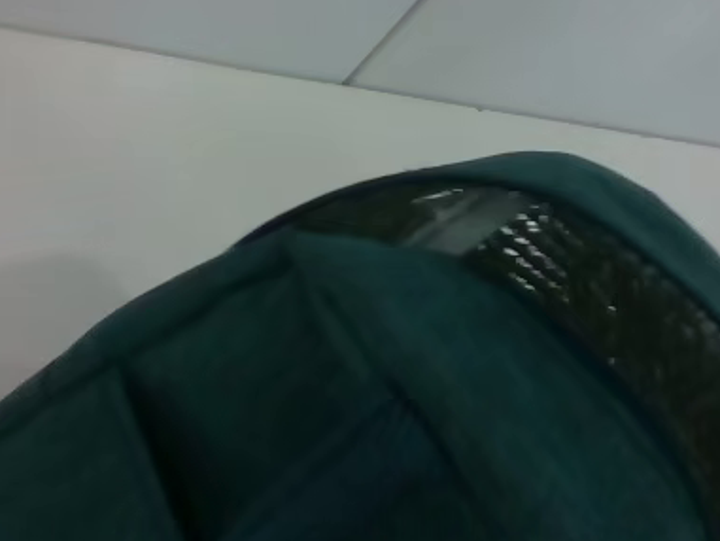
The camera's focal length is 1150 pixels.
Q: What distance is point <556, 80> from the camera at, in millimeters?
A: It's roughly 554 millimeters from the lens.
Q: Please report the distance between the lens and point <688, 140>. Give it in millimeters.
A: Looks like 666 millimeters.
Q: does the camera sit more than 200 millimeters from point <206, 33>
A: Yes
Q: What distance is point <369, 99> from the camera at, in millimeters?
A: That's 509 millimeters.
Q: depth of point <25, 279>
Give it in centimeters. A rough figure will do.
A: Roughly 36 centimeters from the viewpoint.
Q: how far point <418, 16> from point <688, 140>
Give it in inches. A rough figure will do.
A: Just about 10 inches.
